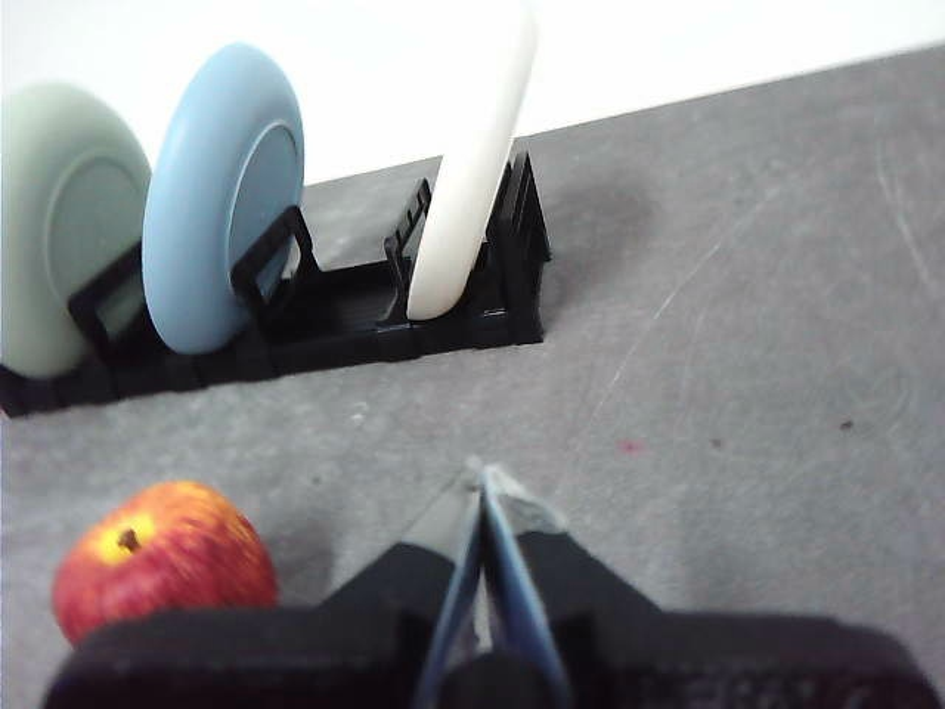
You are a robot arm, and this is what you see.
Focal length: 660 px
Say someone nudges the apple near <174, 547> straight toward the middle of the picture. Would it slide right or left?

right

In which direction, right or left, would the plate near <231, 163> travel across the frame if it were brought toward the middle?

right

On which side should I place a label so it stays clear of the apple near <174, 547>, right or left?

right

